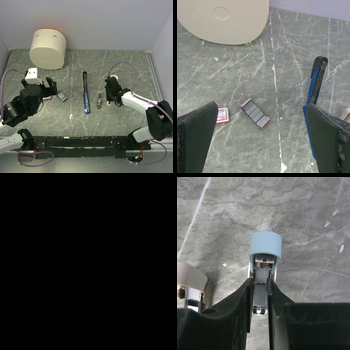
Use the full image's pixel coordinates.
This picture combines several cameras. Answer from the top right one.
> Based on this wrist cam shot, is the staple tray at (256, 114) left of where the TCP is now?
yes
> How far must the end effector move forward until its tips are level with the staple tray at (256, 114)? Reply in plain English.
Along the tool axis, the staple tray at (256, 114) sits beyond the tool tip by 12.8 cm.
